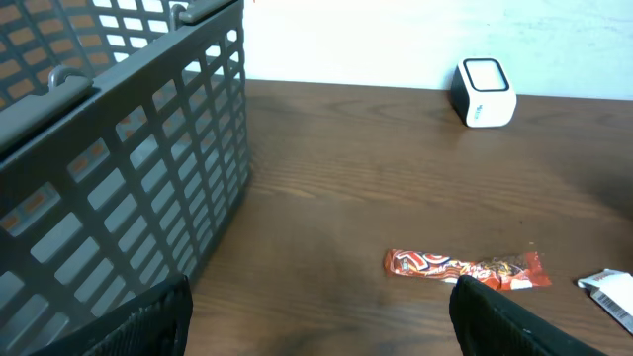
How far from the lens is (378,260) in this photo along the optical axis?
39.3 centimetres

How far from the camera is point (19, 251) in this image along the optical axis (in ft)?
0.480

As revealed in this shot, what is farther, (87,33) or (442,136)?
(442,136)

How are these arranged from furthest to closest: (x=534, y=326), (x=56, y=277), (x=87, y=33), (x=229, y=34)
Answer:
1. (x=87, y=33)
2. (x=229, y=34)
3. (x=56, y=277)
4. (x=534, y=326)

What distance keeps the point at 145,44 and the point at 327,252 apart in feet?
1.152

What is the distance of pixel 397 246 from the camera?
0.408 meters

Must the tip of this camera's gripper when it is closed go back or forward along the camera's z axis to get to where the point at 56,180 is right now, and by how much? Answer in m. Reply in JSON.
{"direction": "forward", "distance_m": 0.061}

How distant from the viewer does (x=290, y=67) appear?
0.691m

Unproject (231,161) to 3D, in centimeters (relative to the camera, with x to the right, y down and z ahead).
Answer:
(-10.0, -1.9, 36.7)

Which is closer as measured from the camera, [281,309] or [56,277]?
[56,277]

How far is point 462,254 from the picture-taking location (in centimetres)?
40.1

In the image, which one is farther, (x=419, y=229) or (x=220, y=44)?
(x=419, y=229)

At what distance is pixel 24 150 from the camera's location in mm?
129

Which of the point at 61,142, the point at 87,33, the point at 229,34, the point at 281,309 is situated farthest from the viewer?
the point at 87,33

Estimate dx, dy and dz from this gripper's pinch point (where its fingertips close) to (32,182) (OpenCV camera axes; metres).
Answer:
(-0.124, -0.032, 0.043)

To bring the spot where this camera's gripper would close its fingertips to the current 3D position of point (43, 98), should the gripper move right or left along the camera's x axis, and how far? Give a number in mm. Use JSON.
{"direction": "left", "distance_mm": 118}

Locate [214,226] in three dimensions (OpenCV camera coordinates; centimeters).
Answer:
(-12.0, 5.5, 36.4)

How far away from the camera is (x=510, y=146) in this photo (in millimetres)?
550

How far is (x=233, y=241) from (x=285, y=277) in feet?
0.277

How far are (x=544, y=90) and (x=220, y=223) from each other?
0.690m

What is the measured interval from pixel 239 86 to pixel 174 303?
0.934 feet

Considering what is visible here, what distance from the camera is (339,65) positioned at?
675 millimetres

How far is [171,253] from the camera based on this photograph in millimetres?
283

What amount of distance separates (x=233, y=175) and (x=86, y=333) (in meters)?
0.332

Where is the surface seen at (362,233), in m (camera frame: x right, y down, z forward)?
(0.056, 0.073, 0.421)

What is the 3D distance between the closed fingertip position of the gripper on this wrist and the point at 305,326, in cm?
27.1

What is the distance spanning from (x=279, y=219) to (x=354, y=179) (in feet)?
0.433
